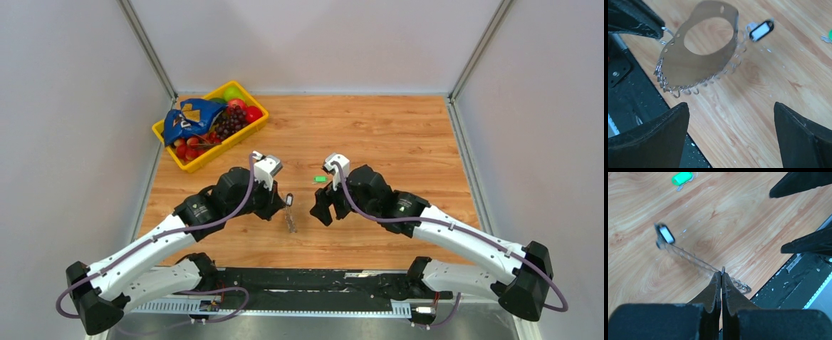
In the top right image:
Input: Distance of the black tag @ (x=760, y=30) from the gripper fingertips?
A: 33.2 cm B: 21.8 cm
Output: B: 21.8 cm
